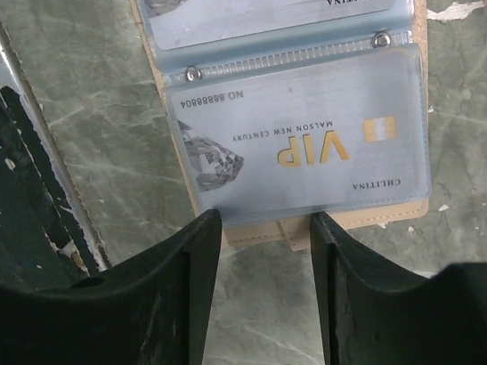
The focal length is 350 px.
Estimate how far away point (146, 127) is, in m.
0.147
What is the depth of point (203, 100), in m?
0.136
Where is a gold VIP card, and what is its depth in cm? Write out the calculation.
Pixel: (301, 139)
Edge pixels: (188, 156), (425, 120)
Size in pixels = √((425 - 188)² + (156 - 120)²) = 240 px
Physical size ≈ 9.5 cm
Depth = focal length · physical size / size in pixels = 350 · 9.5 / 240 = 13.9 cm
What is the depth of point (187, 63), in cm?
13.4
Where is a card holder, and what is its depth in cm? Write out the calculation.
Pixel: (293, 91)
Edge pixels: (164, 96), (421, 67)
Size in pixels = √((421 - 164)² + (96 - 67)²) = 259 px
Physical size ≈ 9.9 cm
Depth = focal length · physical size / size in pixels = 350 · 9.9 / 259 = 13.4 cm
